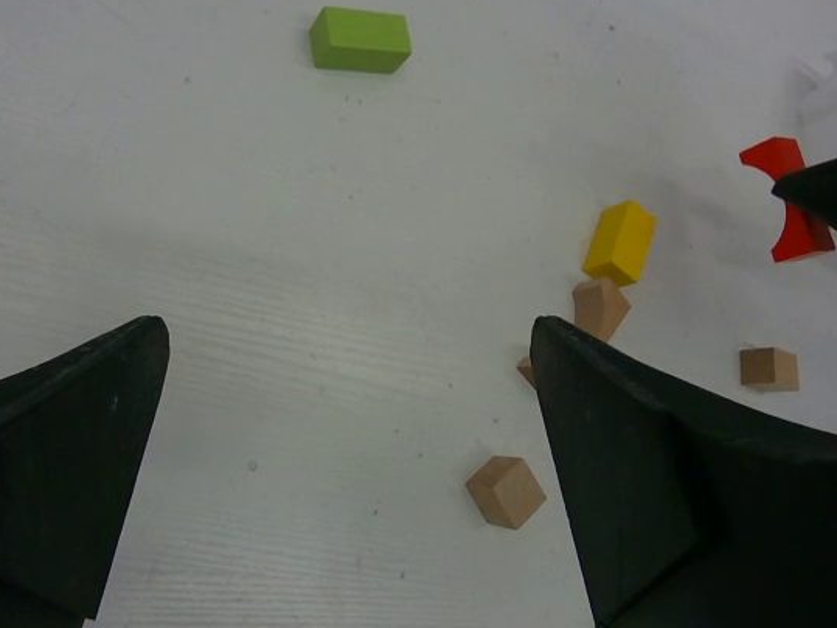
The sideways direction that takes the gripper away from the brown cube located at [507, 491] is left.
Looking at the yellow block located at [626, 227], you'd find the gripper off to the left in this shot.
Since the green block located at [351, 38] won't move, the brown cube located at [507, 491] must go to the left in the image to meet it.
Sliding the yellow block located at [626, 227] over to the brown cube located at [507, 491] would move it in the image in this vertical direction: down.
